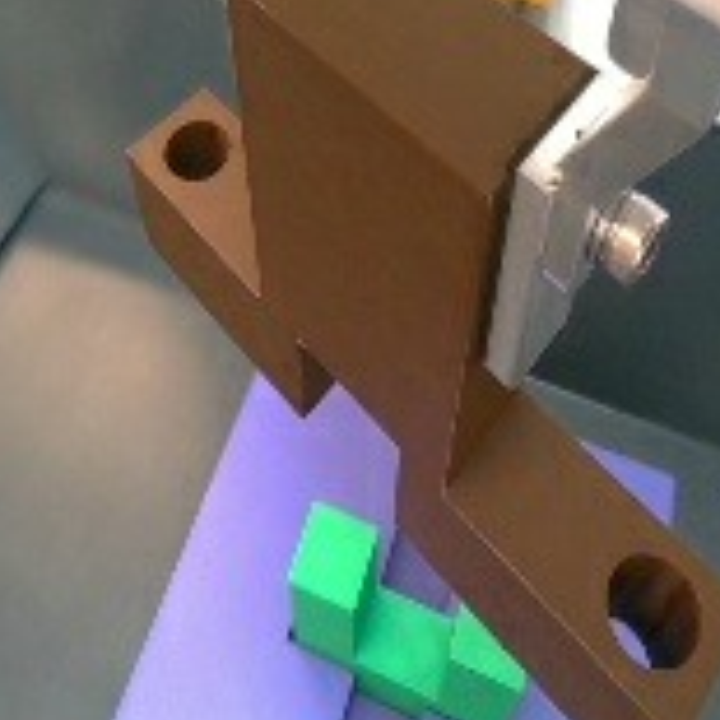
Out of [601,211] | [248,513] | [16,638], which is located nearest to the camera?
[601,211]

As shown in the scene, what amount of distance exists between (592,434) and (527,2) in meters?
0.200

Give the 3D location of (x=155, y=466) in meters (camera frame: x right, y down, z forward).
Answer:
(-0.126, 0.049, 0.444)

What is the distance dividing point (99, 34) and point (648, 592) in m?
0.417

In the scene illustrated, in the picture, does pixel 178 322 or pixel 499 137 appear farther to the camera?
pixel 178 322

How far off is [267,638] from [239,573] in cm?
2.9

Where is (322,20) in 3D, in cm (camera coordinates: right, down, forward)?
(-0.6, -4.3, 12.2)

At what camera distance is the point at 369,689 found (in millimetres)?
344

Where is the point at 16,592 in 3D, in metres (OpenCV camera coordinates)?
(-0.196, 0.099, 0.409)

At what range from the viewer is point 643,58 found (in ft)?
0.320

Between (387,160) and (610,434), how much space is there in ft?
1.236

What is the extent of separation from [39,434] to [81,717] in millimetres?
141

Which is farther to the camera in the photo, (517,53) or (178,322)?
(178,322)

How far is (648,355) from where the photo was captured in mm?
437

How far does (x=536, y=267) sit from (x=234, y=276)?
3.93 inches

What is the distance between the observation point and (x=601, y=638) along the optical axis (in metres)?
0.149

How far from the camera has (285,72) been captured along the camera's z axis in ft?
0.418

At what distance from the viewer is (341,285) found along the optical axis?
148mm

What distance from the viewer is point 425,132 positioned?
0.110 meters

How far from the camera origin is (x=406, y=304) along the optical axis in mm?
134

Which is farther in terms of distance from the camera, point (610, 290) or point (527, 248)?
point (610, 290)

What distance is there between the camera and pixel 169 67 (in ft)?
1.489

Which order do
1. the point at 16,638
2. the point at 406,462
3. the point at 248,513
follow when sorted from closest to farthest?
the point at 406,462 < the point at 248,513 < the point at 16,638
